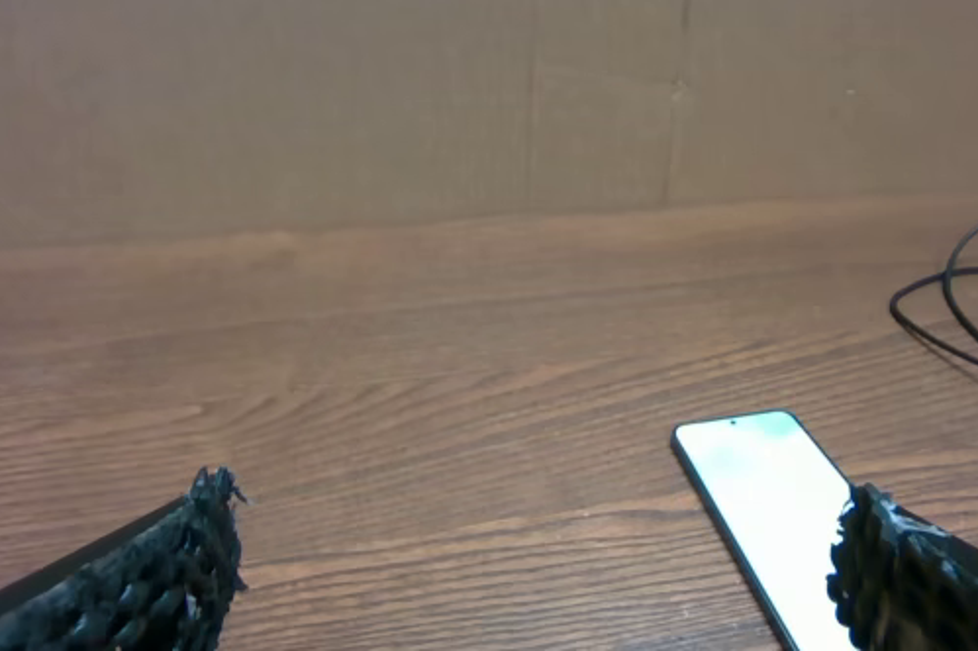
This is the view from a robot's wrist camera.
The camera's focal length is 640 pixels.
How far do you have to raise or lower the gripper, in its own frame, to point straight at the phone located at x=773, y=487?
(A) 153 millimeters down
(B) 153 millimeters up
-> A
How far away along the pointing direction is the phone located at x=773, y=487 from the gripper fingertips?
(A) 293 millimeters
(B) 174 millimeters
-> B
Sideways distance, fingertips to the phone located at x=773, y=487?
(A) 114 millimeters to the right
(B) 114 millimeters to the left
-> A
